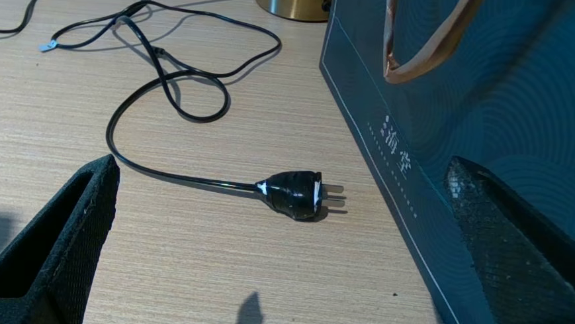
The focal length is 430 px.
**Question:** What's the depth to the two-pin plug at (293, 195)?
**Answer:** Judging by eye, the two-pin plug at (293, 195) is 11.3 inches from the camera.

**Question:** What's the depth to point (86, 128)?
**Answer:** Judging by eye, point (86, 128) is 13.3 inches from the camera.

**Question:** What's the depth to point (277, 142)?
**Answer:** Judging by eye, point (277, 142) is 13.9 inches from the camera.

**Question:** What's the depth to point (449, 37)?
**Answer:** Judging by eye, point (449, 37) is 6.9 inches from the camera.

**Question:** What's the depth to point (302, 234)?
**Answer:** Judging by eye, point (302, 234) is 11.4 inches from the camera.

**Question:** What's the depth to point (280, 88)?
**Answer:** Judging by eye, point (280, 88) is 16.0 inches from the camera.

